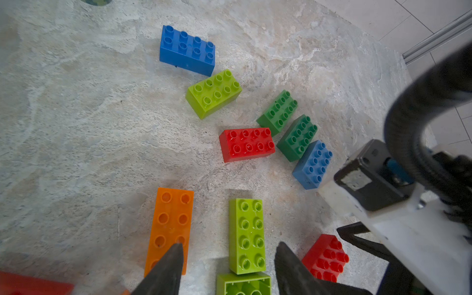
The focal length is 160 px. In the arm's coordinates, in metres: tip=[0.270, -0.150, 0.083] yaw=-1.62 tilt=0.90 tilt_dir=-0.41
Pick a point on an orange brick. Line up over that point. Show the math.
Orange brick: pixel (171, 221)
Spot straight below the gripper: (199, 236)
Gap right in the image ≈ -0.028 m
Gap up in the image ≈ 0.013 m
Image right, in the arm's axes = (cos(yaw), sin(yaw)) = (cos(-1.62), sin(-1.62)) = (-0.049, -0.999)
Image up, in the arm's axes = (-sin(yaw), cos(yaw)) = (0.999, -0.049)
Move = gap right × image right + gap up × image up = -0.028 × (-0.049, -0.999) + 0.013 × (0.999, -0.049) = (0.014, 0.027) m
New position = tip + move = (0.270, -0.150) + (0.014, 0.027) = (0.284, -0.123) m
Length of the move = √(0.014² + 0.027²) = 0.030 m
Lined up to begin with (within 0.02 m)? 0.030 ≥ 0.02, so no
